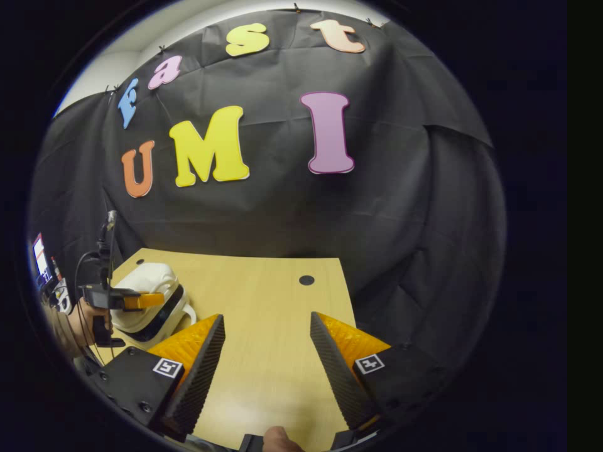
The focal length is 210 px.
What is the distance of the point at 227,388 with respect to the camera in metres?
0.28

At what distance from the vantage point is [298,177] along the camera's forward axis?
0.69m

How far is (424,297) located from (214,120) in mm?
1208

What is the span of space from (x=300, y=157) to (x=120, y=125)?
0.87 metres

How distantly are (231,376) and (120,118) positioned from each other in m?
1.23

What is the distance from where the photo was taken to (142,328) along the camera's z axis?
281 mm

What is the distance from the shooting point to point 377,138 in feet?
2.12

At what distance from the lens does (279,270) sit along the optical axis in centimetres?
74.5

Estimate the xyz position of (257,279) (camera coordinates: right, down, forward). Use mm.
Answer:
(-151, 211, 685)

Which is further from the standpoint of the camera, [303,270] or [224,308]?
[303,270]

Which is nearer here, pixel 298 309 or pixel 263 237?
pixel 298 309

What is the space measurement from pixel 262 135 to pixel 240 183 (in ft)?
0.69

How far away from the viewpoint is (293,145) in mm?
642

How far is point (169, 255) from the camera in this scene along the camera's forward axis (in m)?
0.79

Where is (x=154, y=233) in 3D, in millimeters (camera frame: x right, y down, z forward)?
(-670, 22, 779)

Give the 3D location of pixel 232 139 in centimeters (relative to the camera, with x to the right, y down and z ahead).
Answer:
(-22.4, -34.7, 63.1)

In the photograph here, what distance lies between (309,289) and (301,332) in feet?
0.63

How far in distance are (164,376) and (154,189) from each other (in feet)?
2.98

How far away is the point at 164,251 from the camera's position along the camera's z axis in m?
0.81

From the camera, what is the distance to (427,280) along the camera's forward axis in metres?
0.80

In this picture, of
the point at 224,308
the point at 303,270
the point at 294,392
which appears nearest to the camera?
the point at 294,392

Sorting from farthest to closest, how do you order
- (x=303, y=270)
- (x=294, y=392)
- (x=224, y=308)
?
1. (x=303, y=270)
2. (x=224, y=308)
3. (x=294, y=392)

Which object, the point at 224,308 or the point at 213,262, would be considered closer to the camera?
the point at 224,308
